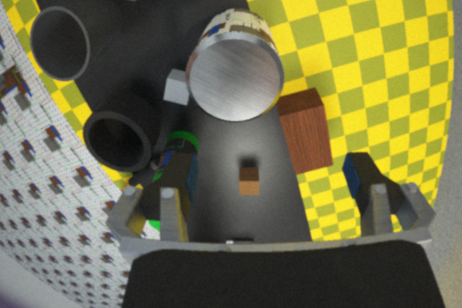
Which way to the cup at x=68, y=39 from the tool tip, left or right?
left

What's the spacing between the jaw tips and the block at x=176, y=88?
20.2cm

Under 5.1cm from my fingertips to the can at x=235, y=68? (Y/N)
N

